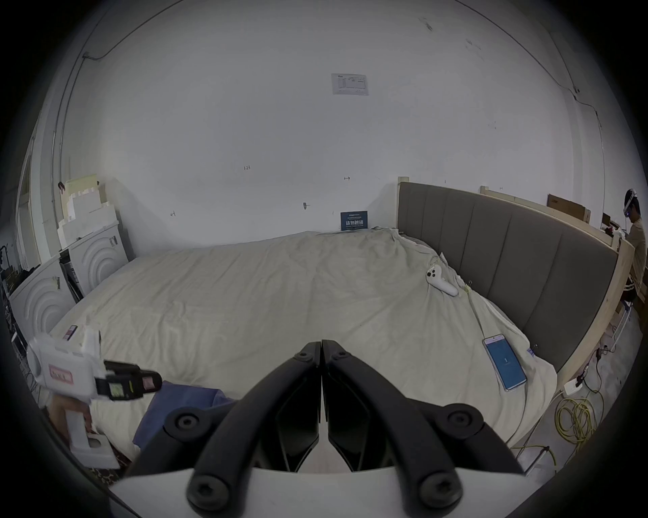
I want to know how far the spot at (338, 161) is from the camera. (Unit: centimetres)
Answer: Around 105.8 centimetres
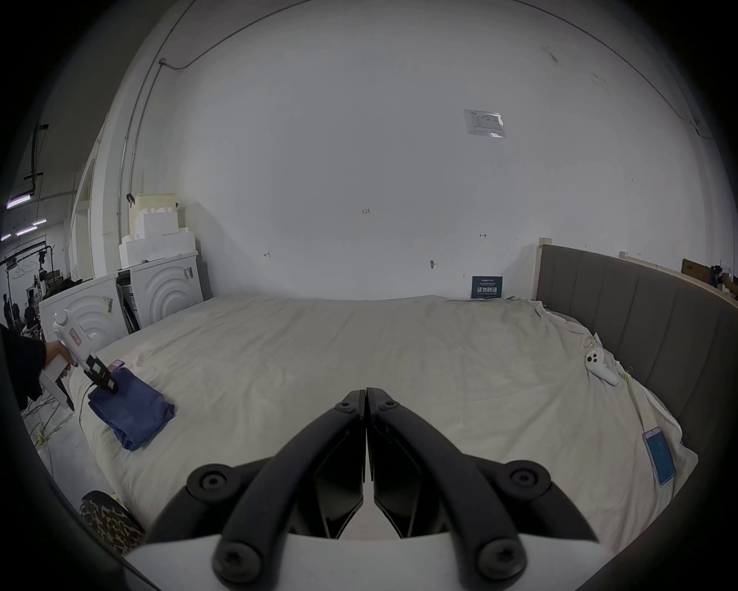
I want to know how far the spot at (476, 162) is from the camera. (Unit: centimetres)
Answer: Around 89.5 centimetres
